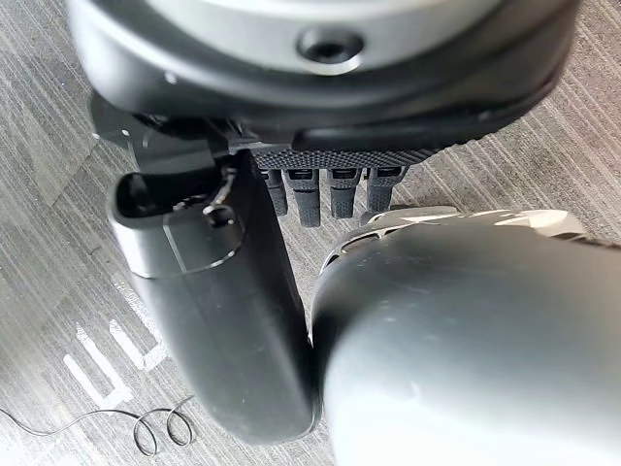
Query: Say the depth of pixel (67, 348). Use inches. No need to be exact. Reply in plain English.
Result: Along the camera's viewing axis, pixel (67, 348) is 33 inches out.
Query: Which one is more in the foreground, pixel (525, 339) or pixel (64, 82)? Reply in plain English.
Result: From the camera's viewpoint, the closer of pixel (525, 339) and pixel (64, 82) is pixel (525, 339).
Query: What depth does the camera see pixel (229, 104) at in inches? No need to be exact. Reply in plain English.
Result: Relative to the camera, pixel (229, 104) sits at a depth of 2 inches.
